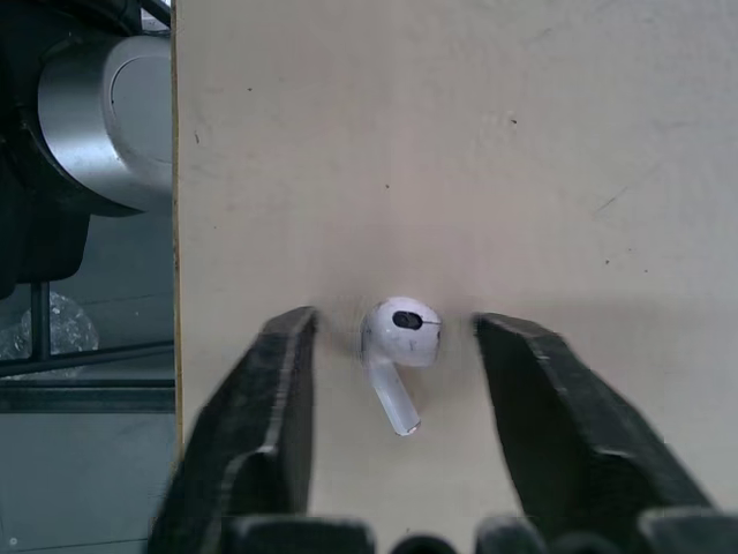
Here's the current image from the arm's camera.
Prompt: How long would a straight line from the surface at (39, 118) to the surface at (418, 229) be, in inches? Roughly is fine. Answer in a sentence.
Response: A straight line from the surface at (39, 118) to the surface at (418, 229) would be 8 inches long.

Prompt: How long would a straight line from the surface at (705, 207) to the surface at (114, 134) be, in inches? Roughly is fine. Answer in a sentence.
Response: A straight line from the surface at (705, 207) to the surface at (114, 134) would be 9 inches long.

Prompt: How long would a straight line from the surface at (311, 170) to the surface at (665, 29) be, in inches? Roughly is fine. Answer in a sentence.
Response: A straight line from the surface at (311, 170) to the surface at (665, 29) would be 3 inches long.

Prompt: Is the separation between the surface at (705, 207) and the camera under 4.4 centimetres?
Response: No.

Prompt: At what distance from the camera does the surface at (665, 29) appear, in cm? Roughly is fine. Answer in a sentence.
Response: The camera is separated from the surface at (665, 29) by 9 centimetres.

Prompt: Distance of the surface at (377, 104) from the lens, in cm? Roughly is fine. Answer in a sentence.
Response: In this image, the depth of the surface at (377, 104) is roughly 10 centimetres.

